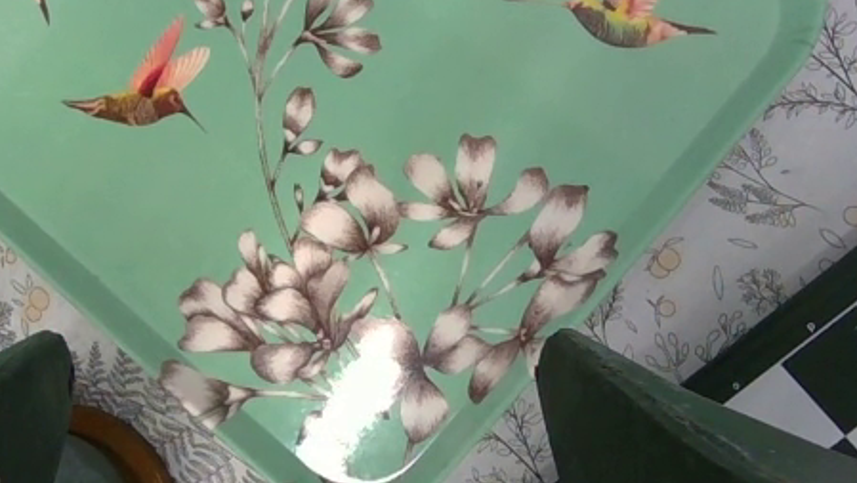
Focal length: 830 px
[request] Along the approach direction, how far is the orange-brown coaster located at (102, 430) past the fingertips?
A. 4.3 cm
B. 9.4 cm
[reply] B
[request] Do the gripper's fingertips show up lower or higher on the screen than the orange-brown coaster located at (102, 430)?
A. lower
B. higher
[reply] B
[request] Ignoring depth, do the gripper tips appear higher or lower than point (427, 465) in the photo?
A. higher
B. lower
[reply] A
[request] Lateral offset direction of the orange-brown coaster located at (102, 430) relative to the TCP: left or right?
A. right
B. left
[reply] B
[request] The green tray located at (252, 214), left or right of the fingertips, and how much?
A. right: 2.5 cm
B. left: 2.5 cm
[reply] B
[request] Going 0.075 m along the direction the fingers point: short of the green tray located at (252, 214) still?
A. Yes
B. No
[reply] A
